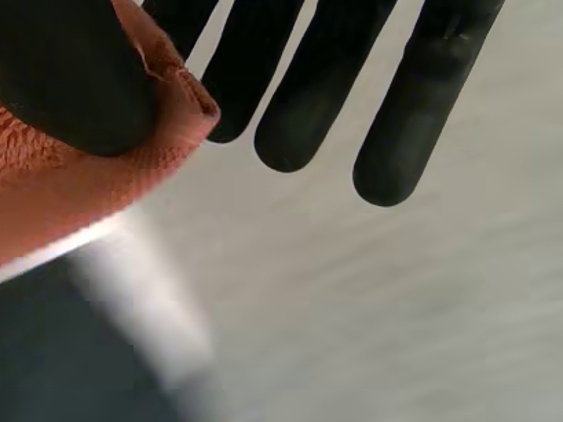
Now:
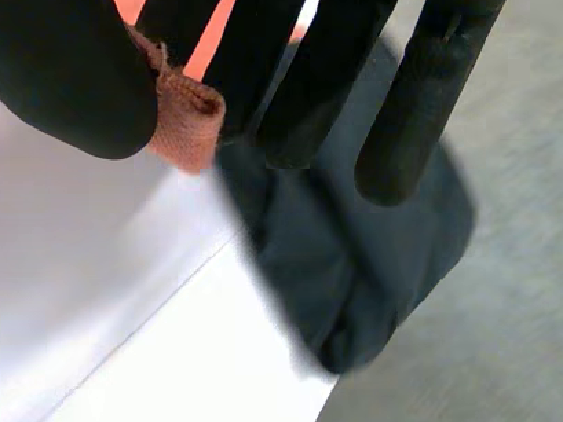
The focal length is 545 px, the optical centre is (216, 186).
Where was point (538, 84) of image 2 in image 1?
[288, 264]
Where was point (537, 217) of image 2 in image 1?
[299, 396]
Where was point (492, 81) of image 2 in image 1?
[246, 260]
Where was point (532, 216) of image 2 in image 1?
[294, 395]
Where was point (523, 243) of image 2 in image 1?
out of view
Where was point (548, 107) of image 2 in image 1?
[299, 287]
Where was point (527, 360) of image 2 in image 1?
out of view
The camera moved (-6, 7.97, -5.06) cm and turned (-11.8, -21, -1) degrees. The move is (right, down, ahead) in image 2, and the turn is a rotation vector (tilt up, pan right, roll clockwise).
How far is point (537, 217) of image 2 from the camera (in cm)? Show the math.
Same point in image 1: (299, 396)
Lens distortion: small
Corrected for the turn = (299, 396) rotated by (11.8, 21, 1) degrees = (511, 296)
Parallax in y = 296 - 217 = 79 px
Pixels from centre = 296 - 186 = 110 px
Depth = (focal length · move down - pixels from centre · move ahead) / parallax = (545 · 7.97 - 110 · (-5.06)) / 79 = (4343.65 - (-556.6)) / 79 = 4900.25 / 79 = 62.0 cm
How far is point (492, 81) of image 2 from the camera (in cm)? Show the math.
Same point in image 1: (246, 260)
Lens distortion: small
Corrected for the turn = (246, 260) rotated by (11.8, 21, 1) degrees = (460, 150)
Parallax in y = 150 - 81 = 69 px
Pixels from centre = 150 - 186 = -36 px
Depth = (focal length · move down - pixels from centre · move ahead) / parallax = (545 · 7.97 - (-36) · (-5.06)) / 69 = (4343.65 - 182.16) / 69 = 4161.49 / 69 = 60.3 cm
